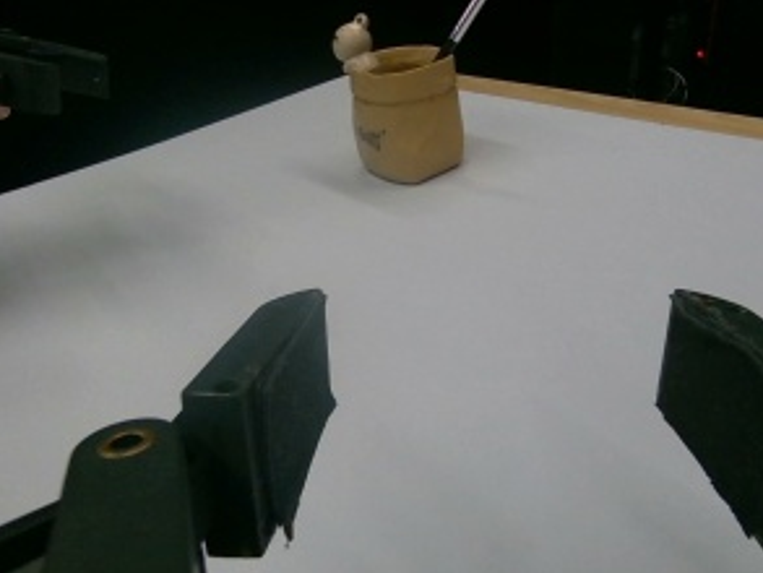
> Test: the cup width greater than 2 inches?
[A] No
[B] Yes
[B]
